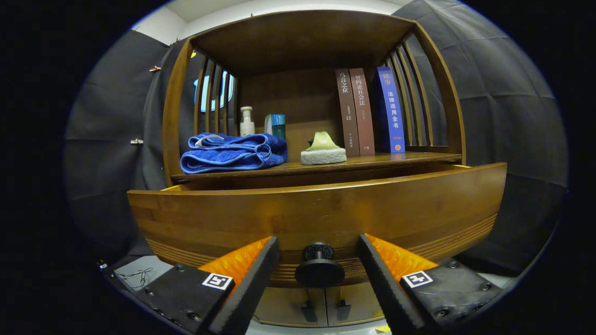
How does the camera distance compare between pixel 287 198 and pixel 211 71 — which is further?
pixel 211 71

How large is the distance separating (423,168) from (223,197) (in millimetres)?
292

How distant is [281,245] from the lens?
0.142 metres

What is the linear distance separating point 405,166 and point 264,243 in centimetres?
22.5

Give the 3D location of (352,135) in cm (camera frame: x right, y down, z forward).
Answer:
(13.2, -9.2, 40.7)

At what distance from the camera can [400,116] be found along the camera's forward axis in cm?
36.0

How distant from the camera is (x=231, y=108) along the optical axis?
56.8 centimetres

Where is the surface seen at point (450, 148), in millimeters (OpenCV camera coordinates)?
(281, -45, 233)

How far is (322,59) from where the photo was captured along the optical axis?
1.563 feet

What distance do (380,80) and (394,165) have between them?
299mm

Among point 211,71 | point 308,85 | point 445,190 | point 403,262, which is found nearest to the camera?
point 403,262

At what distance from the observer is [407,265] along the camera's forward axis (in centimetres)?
7.5

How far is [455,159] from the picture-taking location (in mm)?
208

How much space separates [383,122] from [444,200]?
13.39 inches

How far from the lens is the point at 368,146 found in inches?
15.93

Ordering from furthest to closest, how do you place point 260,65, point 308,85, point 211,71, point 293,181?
point 308,85 > point 260,65 > point 211,71 > point 293,181

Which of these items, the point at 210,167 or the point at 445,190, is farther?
the point at 210,167

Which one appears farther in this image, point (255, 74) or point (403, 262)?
point (255, 74)

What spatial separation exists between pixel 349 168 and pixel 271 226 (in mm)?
142

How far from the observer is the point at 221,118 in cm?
48.4

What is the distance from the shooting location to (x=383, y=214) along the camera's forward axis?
5.19 inches

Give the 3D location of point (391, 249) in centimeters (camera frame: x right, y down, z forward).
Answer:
(6.7, 6.9, 10.1)

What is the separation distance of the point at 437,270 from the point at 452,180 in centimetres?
11.7
